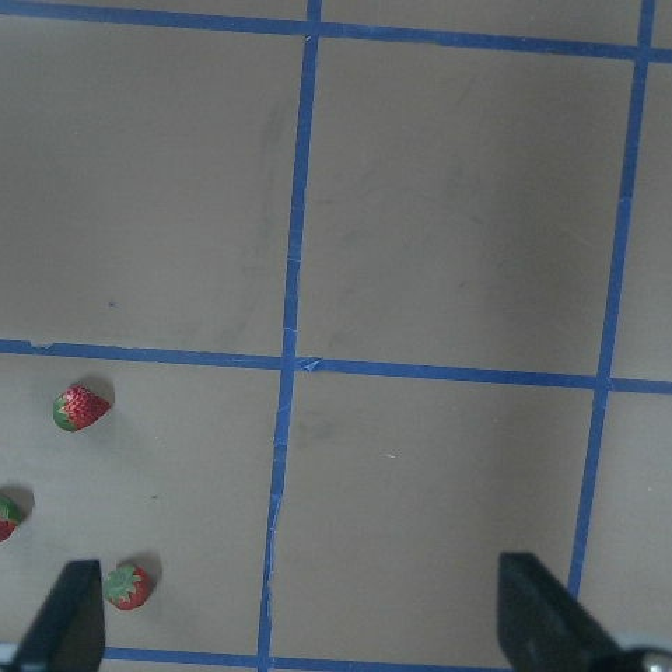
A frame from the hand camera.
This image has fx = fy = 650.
How wide do my fingers need to spread to hold the bumpy strawberry at column 79, row 406? Answer: ~0.033 metres
Depth to the bumpy strawberry at column 79, row 406, please. Answer: ~0.456 metres
